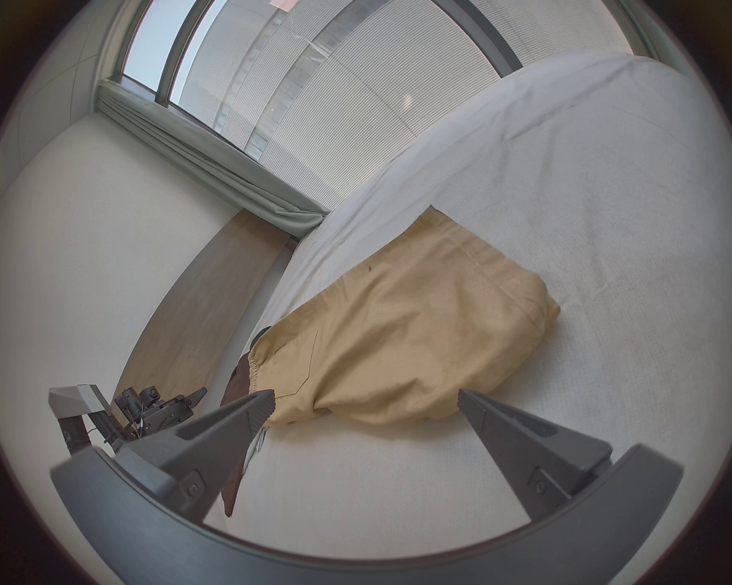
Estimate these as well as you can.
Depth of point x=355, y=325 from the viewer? 25.7 cm
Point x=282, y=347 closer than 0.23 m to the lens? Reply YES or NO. NO
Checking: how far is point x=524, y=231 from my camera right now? 15.7 cm
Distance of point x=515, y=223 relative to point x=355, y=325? 22.2 cm
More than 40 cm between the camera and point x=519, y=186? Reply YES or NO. NO
